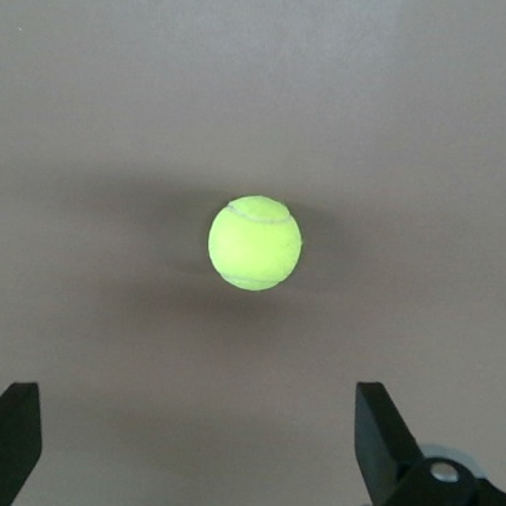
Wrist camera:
- the tennis ball sideways correction: right 24mm
- gripper advance needed to reach the tennis ball: 196mm
